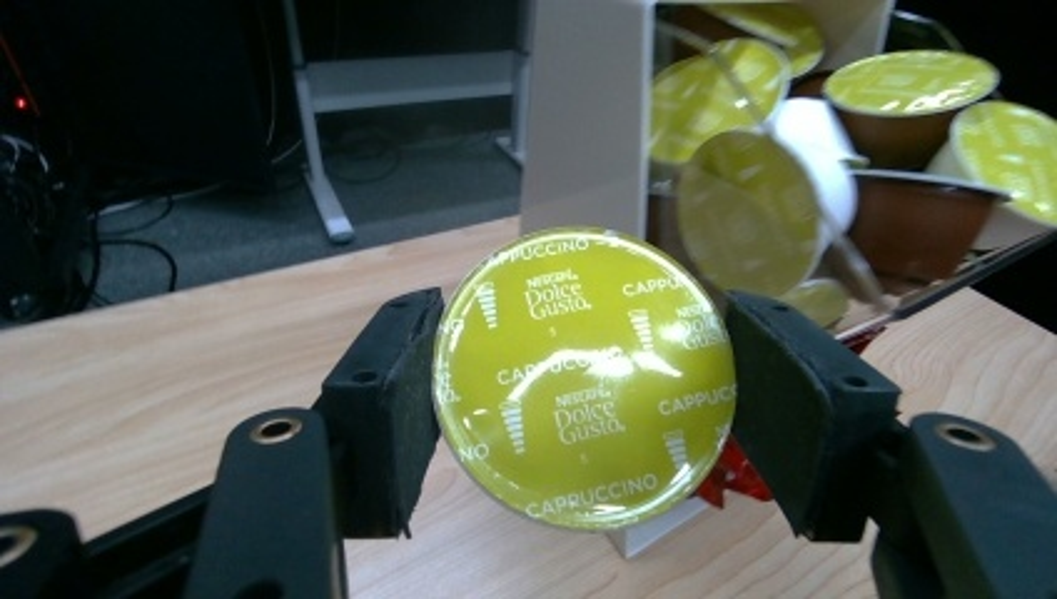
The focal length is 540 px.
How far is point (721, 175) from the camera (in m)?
0.17
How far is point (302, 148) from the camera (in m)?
1.81
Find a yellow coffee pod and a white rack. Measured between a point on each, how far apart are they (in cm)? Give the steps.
Yellow coffee pod: pixel (584, 355), depth ~ 7.9 cm
White rack: pixel (340, 86), depth ~ 166.5 cm
Difference in the image plane ~ 89.2 cm
Depth difference = 166.5 - 7.9 = 158.6 cm
Straight-line distance = sqrt(difference in the image plane**2 + depth difference**2) = sqrt(89.2**2 + 158.6**2) = 182.0 cm
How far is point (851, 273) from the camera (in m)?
0.14
